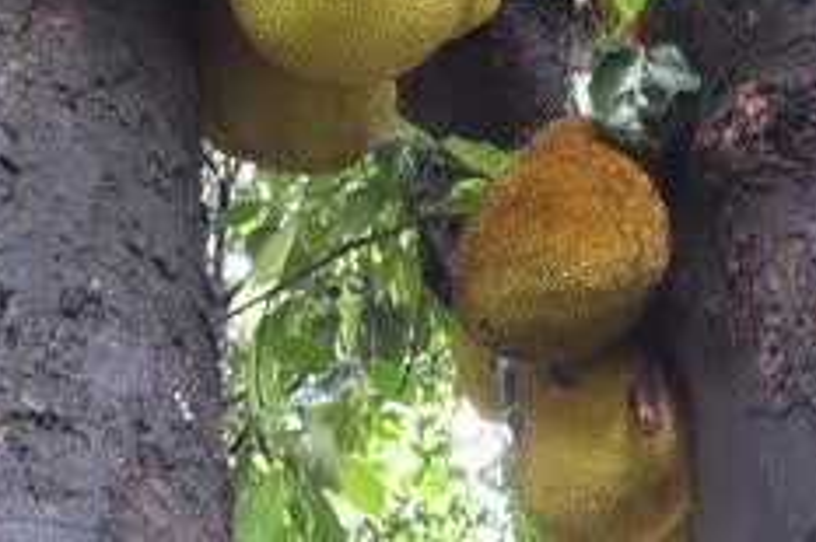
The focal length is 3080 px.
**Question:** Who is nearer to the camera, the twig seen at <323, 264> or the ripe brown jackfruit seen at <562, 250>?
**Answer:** ripe brown jackfruit

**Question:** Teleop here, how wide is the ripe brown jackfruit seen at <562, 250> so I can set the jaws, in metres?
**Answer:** 0.21

